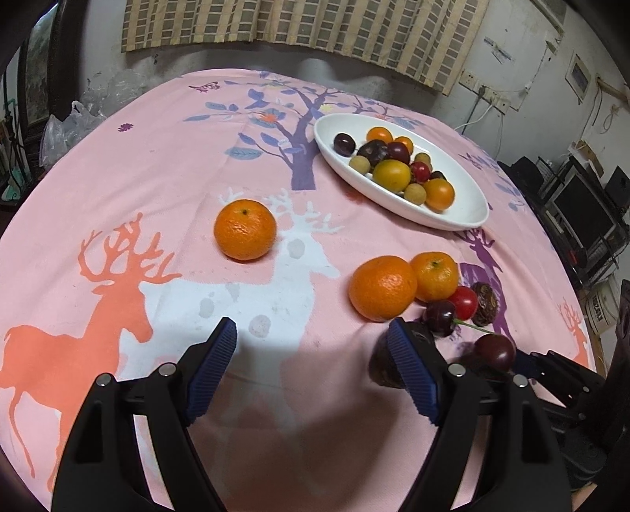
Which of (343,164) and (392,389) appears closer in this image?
(392,389)

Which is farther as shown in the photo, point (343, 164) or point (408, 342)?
point (343, 164)

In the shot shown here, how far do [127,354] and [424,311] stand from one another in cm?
20.8

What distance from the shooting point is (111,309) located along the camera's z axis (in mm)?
114

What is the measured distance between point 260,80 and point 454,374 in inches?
23.53

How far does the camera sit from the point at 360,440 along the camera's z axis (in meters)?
0.109

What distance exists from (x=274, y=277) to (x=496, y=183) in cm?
54.4

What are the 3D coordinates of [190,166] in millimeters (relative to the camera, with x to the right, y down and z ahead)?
(-124, -95, 212)

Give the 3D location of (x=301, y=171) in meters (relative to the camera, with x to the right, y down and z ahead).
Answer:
(-0.011, -0.095, 0.250)

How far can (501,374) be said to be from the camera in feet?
0.341

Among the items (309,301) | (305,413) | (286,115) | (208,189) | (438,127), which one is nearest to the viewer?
(305,413)

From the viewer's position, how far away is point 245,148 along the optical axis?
256 mm

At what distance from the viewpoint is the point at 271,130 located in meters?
0.298

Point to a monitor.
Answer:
[583,209]

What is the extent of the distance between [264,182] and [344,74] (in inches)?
35.65

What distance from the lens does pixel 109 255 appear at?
13.2 centimetres

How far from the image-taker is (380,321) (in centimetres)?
15.9

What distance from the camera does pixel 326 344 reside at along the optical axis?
144 mm

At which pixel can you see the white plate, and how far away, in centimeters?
(465, 197), 29.5 centimeters
